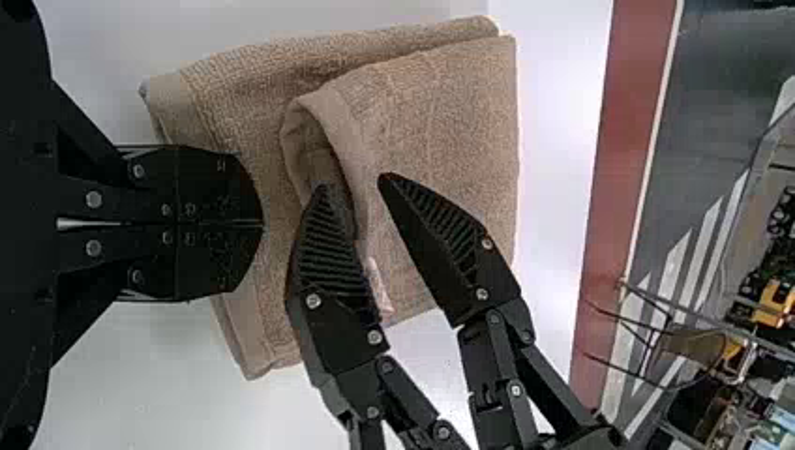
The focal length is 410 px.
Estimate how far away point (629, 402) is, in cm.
465.3
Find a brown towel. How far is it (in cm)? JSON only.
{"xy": [409, 117], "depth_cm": 21.1}
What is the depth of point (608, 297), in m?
3.173
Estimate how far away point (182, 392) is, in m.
0.228
